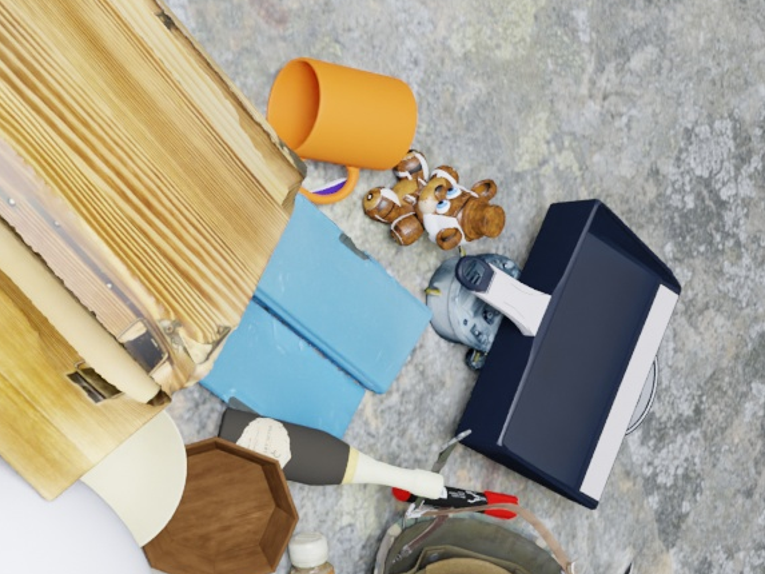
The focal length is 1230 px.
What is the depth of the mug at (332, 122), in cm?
99.4
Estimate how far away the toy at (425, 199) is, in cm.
103.9
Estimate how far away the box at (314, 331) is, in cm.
100.2
